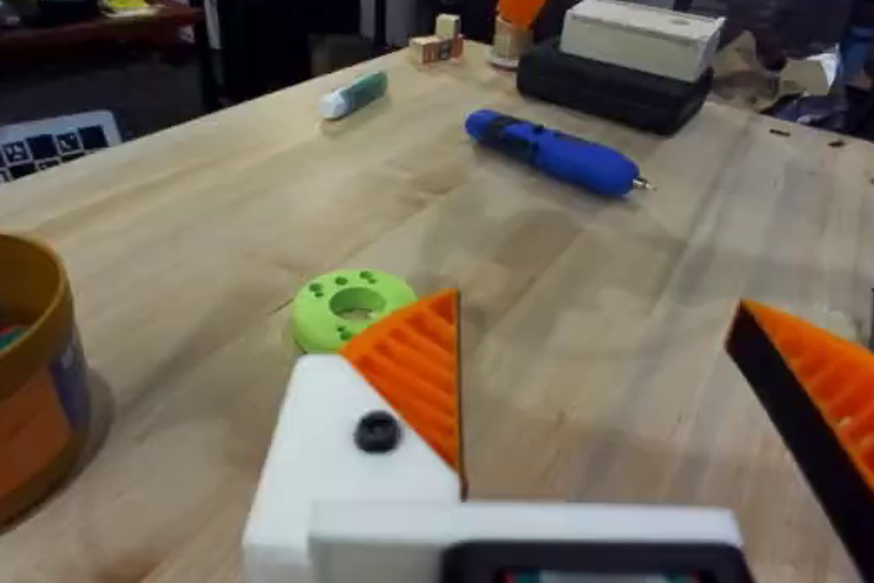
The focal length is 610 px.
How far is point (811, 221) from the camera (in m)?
0.627
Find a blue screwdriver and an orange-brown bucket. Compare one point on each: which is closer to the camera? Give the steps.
Blue screwdriver: at (583, 163), depth ≈ 61.3 cm
Orange-brown bucket: at (7, 409), depth ≈ 26.0 cm
Compare the depths: 26.0 < 61.3
Closer: orange-brown bucket
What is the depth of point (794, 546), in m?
0.322
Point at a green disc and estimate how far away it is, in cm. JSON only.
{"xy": [349, 297], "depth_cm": 43.5}
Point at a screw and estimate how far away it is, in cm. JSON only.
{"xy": [379, 424], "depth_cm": 13.2}
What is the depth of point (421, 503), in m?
0.115
